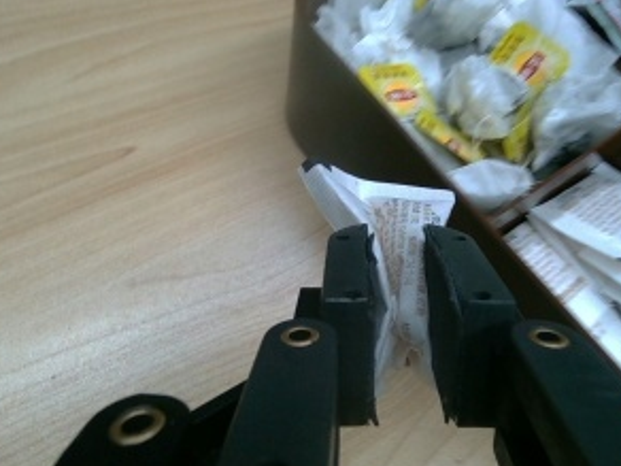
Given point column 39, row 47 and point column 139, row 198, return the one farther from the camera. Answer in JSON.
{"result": "point column 39, row 47"}
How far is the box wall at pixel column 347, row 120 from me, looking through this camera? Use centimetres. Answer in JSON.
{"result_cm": 16.9}
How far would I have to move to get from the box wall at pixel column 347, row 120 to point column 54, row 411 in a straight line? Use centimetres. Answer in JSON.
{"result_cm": 13.7}
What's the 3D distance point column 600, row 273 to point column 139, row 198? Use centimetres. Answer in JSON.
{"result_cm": 18.6}
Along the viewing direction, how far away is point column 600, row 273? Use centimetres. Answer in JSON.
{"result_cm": 17.2}
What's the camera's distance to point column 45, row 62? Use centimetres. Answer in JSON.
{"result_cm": 21.8}
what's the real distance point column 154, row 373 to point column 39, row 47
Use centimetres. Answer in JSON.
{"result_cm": 16.1}
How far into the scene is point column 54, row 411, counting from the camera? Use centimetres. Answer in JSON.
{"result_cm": 15.3}
